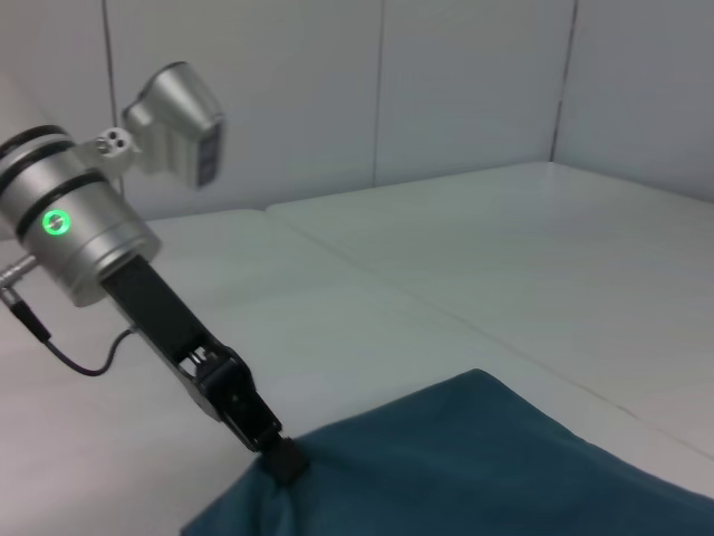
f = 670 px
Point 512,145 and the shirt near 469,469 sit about 0.882 metres from each other.
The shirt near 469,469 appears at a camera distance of 0.428 metres.
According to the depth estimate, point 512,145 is 1.214 metres from the camera.
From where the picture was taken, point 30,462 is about 0.430 metres away.
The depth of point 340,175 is 1.042 metres.
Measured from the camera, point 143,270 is 0.366 metres away.
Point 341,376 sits 0.537 metres from the camera.
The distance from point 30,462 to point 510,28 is 0.964 metres.
